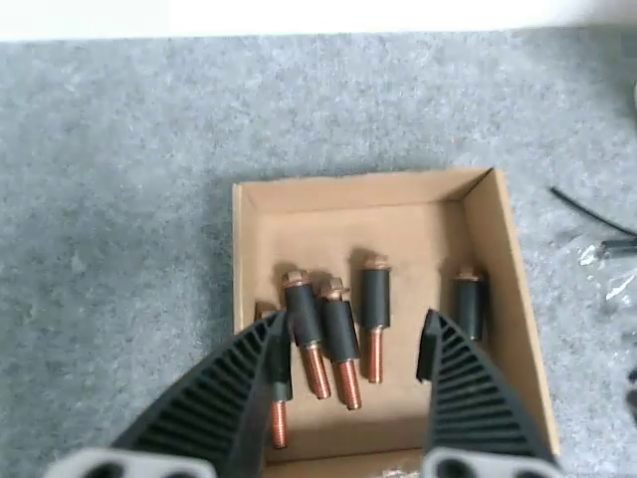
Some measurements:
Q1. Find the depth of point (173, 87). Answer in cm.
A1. 30.6 centimetres.

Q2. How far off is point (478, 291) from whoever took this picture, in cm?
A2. 26.3 centimetres.

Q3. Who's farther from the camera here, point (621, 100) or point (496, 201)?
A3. Point (621, 100).

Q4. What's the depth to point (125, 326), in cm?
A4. 26.5 centimetres.

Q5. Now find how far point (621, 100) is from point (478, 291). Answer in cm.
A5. 18.2 centimetres.

